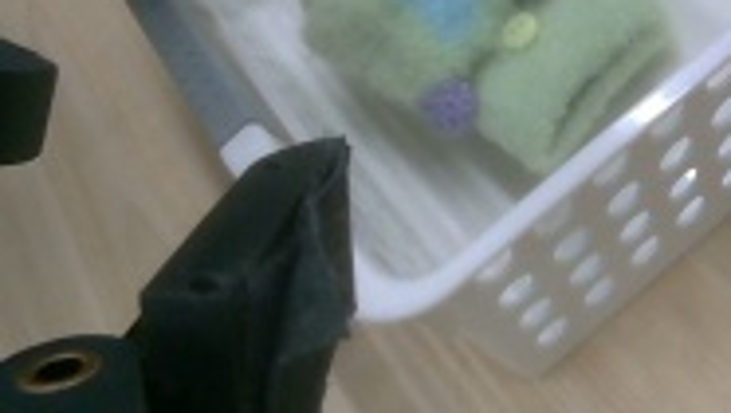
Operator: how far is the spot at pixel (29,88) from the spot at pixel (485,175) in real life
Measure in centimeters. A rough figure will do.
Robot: 14
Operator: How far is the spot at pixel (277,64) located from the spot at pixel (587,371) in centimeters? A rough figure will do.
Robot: 15
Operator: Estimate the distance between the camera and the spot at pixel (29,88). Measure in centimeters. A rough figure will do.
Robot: 14
